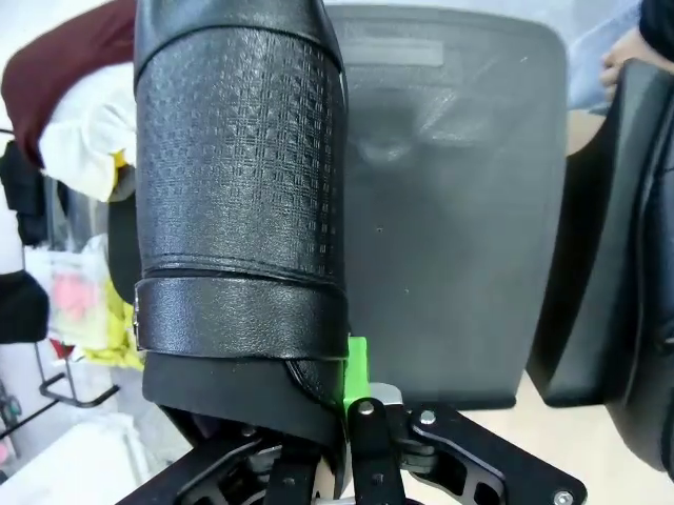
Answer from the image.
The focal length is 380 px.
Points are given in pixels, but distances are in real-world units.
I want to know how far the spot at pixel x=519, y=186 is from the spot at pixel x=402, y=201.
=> Straight line: 2.6 in.
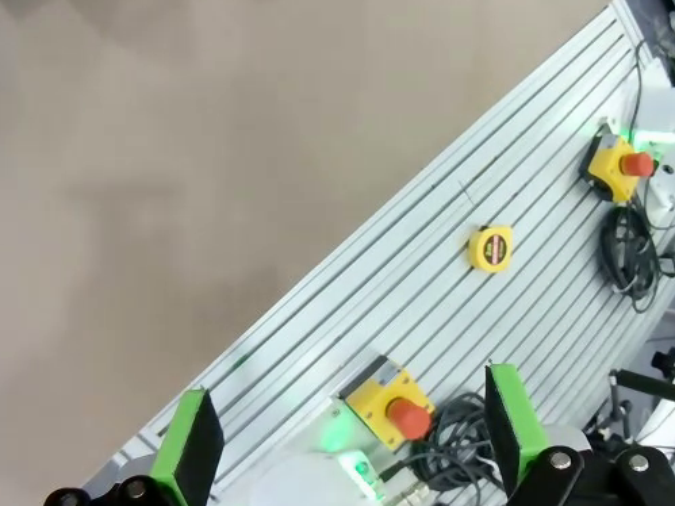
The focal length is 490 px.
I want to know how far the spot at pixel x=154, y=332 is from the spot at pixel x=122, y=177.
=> Straight line: 4.6 in.
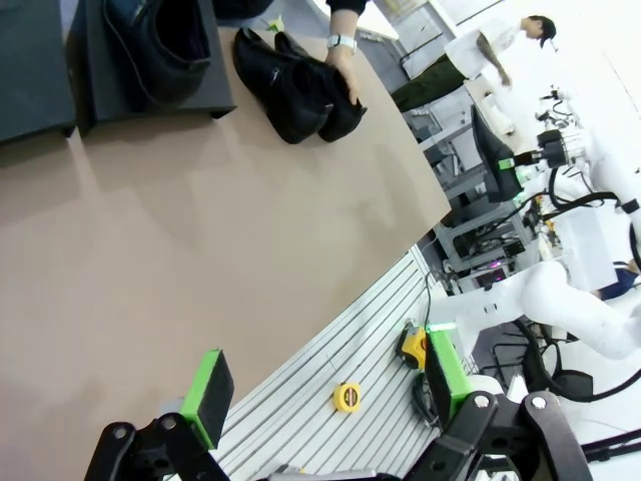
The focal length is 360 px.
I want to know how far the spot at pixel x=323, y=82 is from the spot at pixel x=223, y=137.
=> Straight line: 8.8 in.
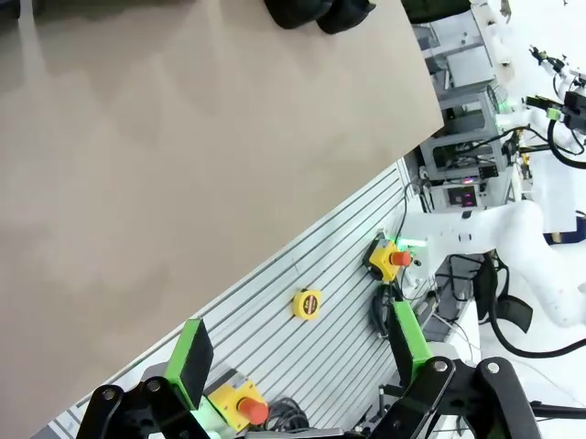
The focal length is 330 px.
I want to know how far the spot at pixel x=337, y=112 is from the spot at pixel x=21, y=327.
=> Straight line: 21.4 in.
